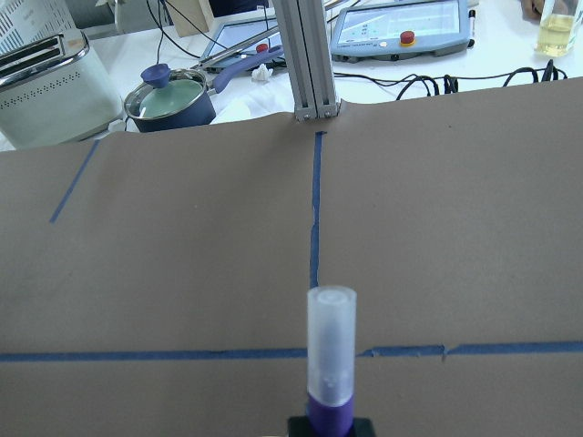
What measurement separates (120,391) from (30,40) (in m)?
1.105

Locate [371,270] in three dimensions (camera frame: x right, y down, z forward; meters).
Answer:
(0.086, 0.059, 0.463)

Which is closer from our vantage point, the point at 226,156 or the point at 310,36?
the point at 310,36

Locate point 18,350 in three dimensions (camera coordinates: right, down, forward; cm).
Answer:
(-31.9, 15.5, 48.8)

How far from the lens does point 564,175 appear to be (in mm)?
496

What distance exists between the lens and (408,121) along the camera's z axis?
0.616m

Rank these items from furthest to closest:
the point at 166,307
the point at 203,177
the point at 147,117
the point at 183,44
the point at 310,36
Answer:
the point at 183,44
the point at 147,117
the point at 203,177
the point at 310,36
the point at 166,307

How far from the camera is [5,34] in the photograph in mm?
1047

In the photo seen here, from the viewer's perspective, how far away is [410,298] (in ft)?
1.419

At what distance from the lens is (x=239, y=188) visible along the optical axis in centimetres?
59.4

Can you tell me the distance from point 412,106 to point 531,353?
0.391 meters

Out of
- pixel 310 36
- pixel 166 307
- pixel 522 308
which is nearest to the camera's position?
pixel 522 308

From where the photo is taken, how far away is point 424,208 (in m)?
0.505

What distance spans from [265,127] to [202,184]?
14.5 centimetres

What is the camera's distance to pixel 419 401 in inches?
14.42

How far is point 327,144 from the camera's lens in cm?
61.9

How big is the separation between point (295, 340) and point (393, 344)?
0.097m

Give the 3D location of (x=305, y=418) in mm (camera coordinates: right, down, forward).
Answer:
(5, 70, 146)

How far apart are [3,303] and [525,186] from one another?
2.184 feet

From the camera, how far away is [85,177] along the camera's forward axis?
0.690m

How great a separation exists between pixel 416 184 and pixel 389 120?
0.139m

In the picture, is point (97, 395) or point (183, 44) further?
point (183, 44)

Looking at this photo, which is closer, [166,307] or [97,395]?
[97,395]
